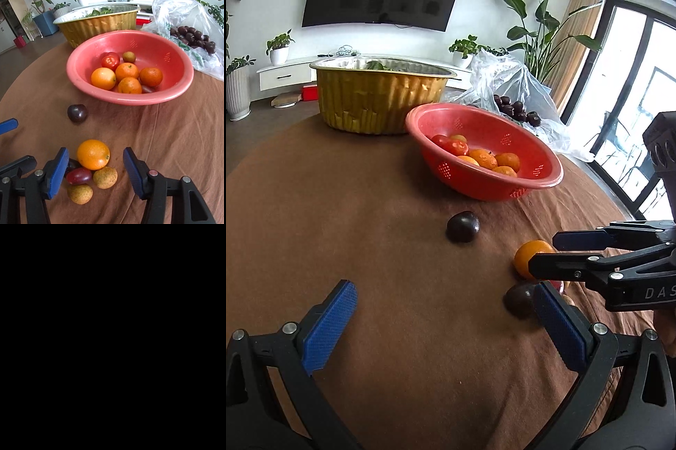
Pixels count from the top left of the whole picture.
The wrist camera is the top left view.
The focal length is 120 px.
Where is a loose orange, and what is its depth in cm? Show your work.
Position in the image: (93, 154)
Opposite edges: (78, 147), (108, 162)
Apparent size = √((108 − 78)² + (162 − 147)²) = 34 px
Physical size ≈ 3.6 cm
Depth = focal length × physical size / apparent size = 120 × 3.6 / 34 = 12.7 cm
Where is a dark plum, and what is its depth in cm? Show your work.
Position in the image: (77, 113)
Opposite edges: (67, 113), (88, 113)
Apparent size = 88 − 67 = 21 px
Physical size ≈ 3.0 cm
Depth = focal length × physical size / apparent size = 120 × 3.0 / 21 = 17.1 cm
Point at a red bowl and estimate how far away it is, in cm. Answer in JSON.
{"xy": [133, 100], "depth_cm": 11.0}
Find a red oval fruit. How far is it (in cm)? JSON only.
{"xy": [79, 176], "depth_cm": 11.4}
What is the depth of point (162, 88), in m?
0.16
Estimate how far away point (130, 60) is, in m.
0.21
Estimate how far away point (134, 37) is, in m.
0.20
